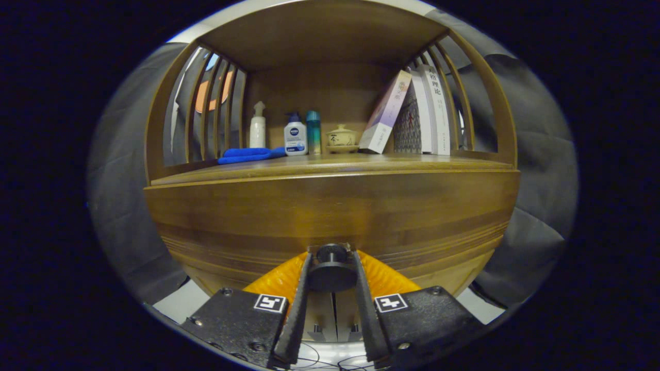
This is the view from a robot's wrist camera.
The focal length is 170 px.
The distance between the lens and the folded blue cloth at (250, 153) is 32.1 centimeters.
In camera coordinates, the round black knob at (332, 268) has a depth of 9.7 centimeters.
The depth at the white lotion bottle at (296, 135) is 40.7 centimeters.
The lidded ceramic cup at (341, 137) has a depth from the camera of 37.7 centimeters.
From the camera's viewpoint, the closer of pixel (413, 139) and the white spray bottle at (257, 126) is pixel (413, 139).
The estimated distance from the white lotion bottle at (296, 135) to the round black knob at (332, 268) is 39.2 centimeters.
